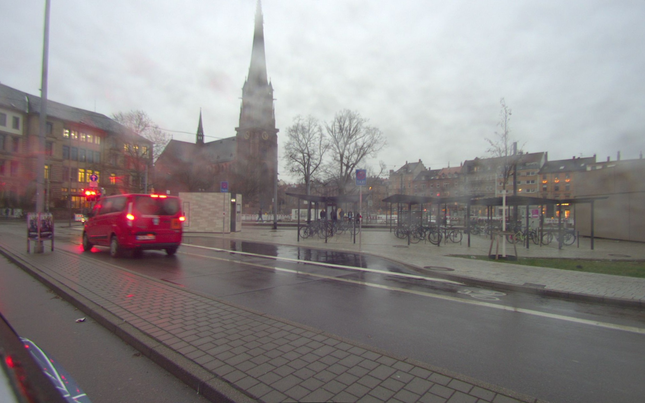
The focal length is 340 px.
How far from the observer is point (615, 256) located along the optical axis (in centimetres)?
1422

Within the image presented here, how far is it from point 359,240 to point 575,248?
10.8 m

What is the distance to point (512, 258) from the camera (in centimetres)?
1197

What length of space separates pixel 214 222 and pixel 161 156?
165 ft

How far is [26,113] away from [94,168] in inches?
709

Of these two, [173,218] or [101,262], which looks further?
[173,218]

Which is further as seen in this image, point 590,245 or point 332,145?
point 332,145

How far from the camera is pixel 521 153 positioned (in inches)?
496

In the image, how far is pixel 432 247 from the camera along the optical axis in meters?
16.9

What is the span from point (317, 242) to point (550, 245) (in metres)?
12.5

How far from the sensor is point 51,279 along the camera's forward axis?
261 inches

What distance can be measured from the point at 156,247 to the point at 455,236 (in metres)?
15.3

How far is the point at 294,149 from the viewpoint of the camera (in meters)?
69.9

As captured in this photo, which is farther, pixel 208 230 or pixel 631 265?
pixel 208 230

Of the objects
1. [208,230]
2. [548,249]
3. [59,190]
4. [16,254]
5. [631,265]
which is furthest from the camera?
[59,190]

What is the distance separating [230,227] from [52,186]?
211ft

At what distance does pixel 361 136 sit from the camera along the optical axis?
2497 inches

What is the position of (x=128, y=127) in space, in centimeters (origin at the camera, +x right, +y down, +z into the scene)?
(-3753, -1409, 6648)

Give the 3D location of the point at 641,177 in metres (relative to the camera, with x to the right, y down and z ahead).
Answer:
(18.63, -1.28, 19.30)

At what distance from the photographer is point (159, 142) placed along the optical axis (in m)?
65.2

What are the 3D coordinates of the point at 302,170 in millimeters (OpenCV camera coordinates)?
(-2990, -5810, 66881)

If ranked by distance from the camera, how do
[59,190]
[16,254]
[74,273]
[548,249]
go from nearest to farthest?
[74,273] < [16,254] < [548,249] < [59,190]

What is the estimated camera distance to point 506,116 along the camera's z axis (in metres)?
12.6
